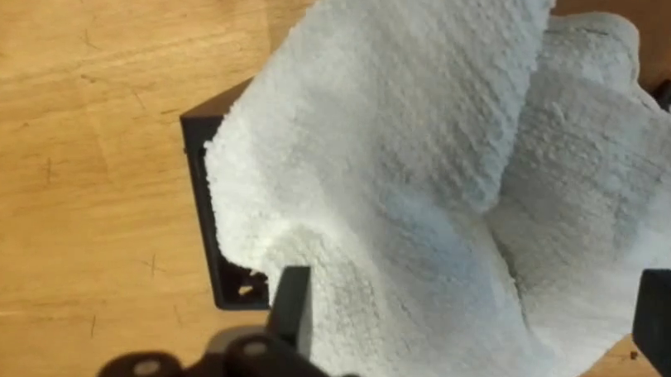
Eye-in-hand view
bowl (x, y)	No bowl in this image
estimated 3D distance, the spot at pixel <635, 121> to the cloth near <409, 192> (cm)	7
